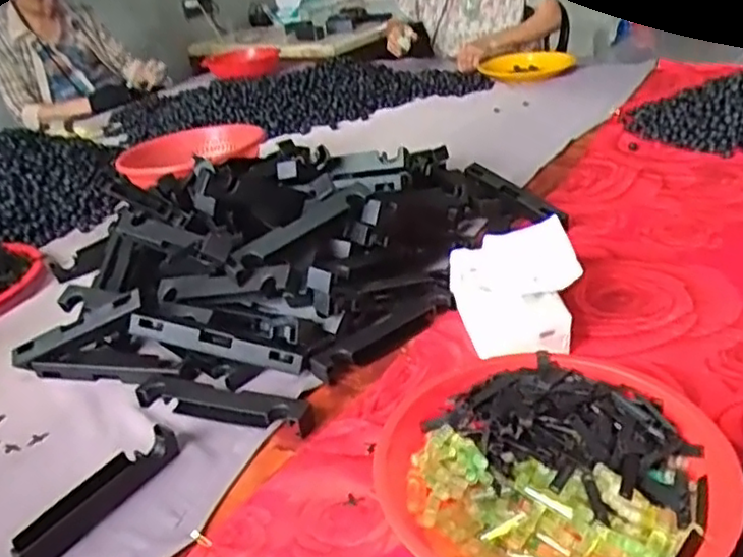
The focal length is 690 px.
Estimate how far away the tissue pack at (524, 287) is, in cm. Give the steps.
Edges: (553, 215), (553, 353)
True size ≈ 15.2 cm
Size in pixels = 353 - 215 = 138 px
Distance = focal length · true size / size in pixels = 690 · 15.2 / 138 = 76.0 cm
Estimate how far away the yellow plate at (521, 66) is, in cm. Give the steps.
Edges: (478, 70), (577, 61)
True size ≈ 25.9 cm
Size in pixels = √((577 - 478)² + (70 - 61)²) = 99 px
Distance = focal length · true size / size in pixels = 690 · 25.9 / 99 = 180.5 cm
